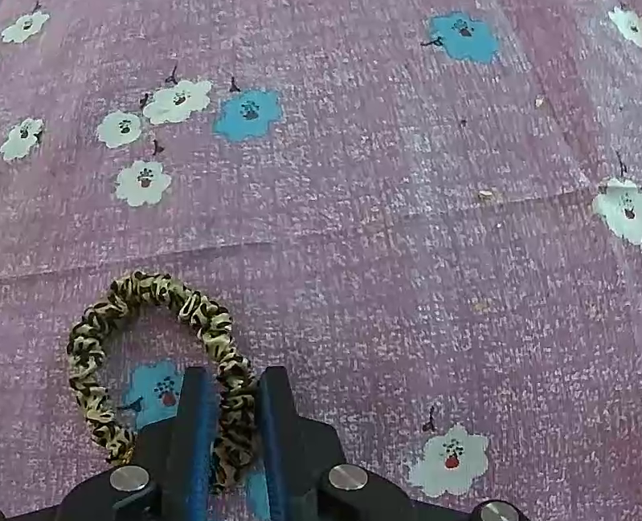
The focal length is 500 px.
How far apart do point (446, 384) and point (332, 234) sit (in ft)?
0.176

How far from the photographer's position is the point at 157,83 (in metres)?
0.173

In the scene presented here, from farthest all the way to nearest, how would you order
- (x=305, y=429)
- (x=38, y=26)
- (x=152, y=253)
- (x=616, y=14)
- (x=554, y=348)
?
(x=38, y=26), (x=616, y=14), (x=152, y=253), (x=554, y=348), (x=305, y=429)

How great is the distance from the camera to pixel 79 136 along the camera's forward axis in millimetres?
167

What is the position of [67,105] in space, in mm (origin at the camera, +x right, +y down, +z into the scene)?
(-102, -64, 175)

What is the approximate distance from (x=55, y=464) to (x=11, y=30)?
0.714ft

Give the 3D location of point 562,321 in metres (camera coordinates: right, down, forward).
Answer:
(0.069, 0.017, 0.128)

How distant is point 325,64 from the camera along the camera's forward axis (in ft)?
0.551

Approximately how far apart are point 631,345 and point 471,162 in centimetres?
7.5

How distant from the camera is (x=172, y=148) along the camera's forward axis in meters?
0.160

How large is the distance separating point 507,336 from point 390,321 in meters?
0.033

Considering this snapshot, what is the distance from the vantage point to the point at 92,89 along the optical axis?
176 millimetres

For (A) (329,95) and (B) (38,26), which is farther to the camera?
(B) (38,26)

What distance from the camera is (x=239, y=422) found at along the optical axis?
12.0 centimetres

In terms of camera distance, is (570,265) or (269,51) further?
(269,51)

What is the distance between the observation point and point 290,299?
0.137m

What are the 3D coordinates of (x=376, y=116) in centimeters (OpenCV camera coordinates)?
(1.9, -4.7, 15.7)

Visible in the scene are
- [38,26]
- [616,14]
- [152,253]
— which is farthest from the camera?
[38,26]

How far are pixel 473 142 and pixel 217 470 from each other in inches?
4.84

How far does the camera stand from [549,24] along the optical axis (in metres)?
0.168

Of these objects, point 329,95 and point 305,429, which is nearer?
point 305,429

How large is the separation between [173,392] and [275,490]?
59 millimetres

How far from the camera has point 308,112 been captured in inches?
6.32
